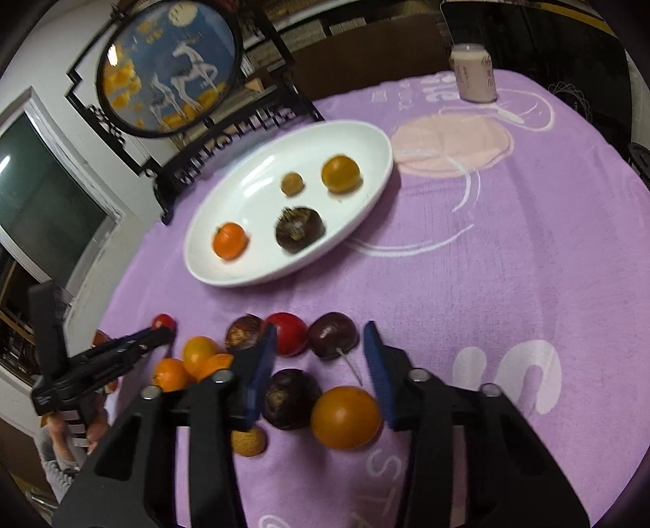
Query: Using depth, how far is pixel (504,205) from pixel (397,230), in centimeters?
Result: About 10 cm, straight-line.
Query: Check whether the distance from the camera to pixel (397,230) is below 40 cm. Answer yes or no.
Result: yes
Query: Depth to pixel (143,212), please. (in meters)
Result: It's 1.11 m away.
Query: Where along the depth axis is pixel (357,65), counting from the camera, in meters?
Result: I'd say 0.79 m.
